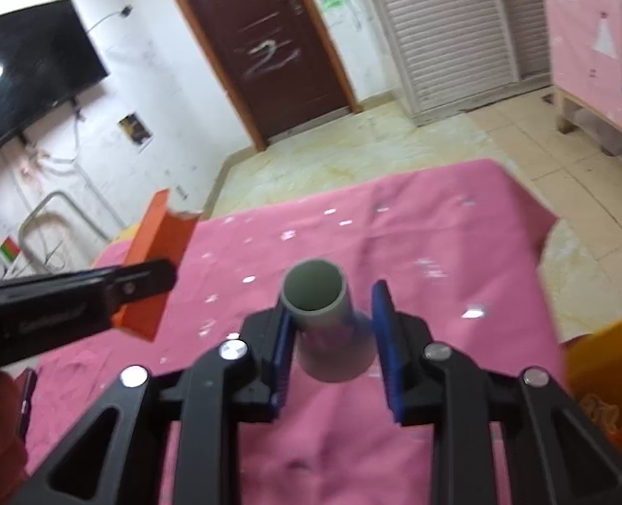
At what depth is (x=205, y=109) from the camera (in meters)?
2.31

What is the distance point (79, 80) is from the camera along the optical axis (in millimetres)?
1111

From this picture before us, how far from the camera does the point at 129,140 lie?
1.53 m

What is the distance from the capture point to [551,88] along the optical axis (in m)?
1.46

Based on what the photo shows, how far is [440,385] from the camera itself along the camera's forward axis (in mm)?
70

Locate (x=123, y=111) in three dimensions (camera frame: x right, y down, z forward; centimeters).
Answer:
(-107.4, -74.8, 150.4)

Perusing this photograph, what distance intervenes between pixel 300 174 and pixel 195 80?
3.813ft

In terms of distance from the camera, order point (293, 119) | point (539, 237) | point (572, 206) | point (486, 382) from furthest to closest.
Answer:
point (293, 119) → point (572, 206) → point (539, 237) → point (486, 382)

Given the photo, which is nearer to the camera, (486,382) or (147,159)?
(486,382)

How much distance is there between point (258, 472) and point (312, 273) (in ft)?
0.42

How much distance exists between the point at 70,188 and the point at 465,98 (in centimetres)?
213.1

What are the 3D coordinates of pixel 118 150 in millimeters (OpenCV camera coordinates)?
(-1009, -488, 1434)

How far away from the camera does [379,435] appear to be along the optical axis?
0.15 m

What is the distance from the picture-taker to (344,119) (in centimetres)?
231.9

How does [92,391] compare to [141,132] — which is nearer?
[92,391]

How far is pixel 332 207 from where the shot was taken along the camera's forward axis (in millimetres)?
294

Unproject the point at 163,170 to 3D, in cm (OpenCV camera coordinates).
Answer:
(-88.8, -46.3, 178.6)

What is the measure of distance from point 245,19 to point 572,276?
2442 millimetres

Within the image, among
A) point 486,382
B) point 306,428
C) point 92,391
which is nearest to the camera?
point 486,382

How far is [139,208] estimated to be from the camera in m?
1.52

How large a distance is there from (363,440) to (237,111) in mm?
2539

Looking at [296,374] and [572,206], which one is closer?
[296,374]

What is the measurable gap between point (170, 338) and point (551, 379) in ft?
0.91
